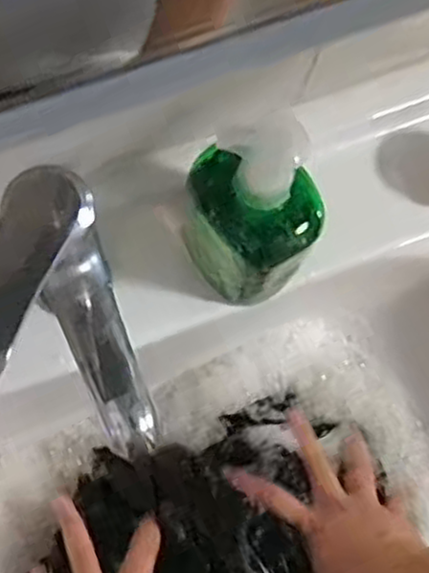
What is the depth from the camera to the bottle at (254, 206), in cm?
43.9
